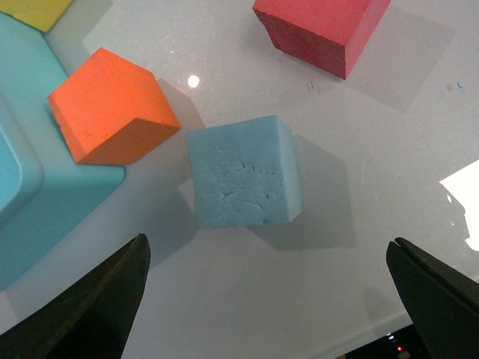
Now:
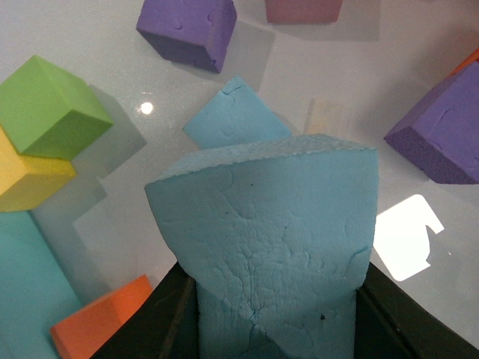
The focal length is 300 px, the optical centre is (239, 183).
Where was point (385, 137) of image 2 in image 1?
out of view
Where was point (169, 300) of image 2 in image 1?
on the gripper
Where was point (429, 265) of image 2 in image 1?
out of view
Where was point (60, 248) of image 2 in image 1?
[72, 67]
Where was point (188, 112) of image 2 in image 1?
out of view
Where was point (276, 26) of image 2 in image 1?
out of view
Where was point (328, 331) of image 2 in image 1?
moved
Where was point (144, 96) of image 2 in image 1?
out of view
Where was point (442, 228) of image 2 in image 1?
out of view
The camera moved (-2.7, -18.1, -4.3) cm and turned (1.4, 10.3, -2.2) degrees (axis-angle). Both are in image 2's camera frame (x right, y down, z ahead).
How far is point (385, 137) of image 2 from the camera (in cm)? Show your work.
Same point in image 1: out of view, so can't triangulate
Depth ≈ 25.3 cm
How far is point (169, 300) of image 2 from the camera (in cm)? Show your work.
Same point in image 1: it moves with the camera, so can't triangulate
Depth ≈ 6.8 cm
